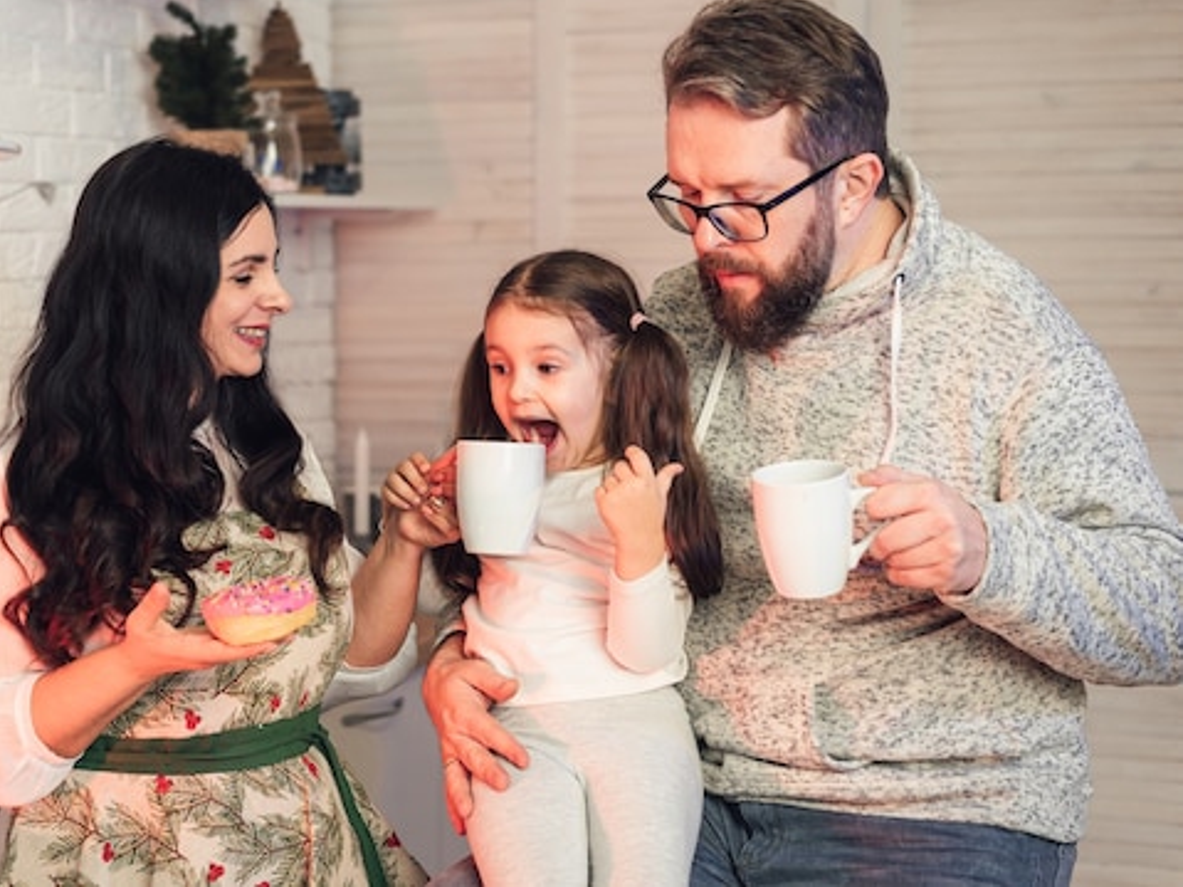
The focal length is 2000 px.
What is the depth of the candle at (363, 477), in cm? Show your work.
Endpoints: (363, 428), (360, 538)
True size ≈ 20.3 cm
Size in pixels = √((363 − 360)² + (538 − 428)²) = 110 px
Distance from the camera = focal length × true size ÷ size in pixels = 2000 × 20.3 ÷ 110 = 369.1 cm
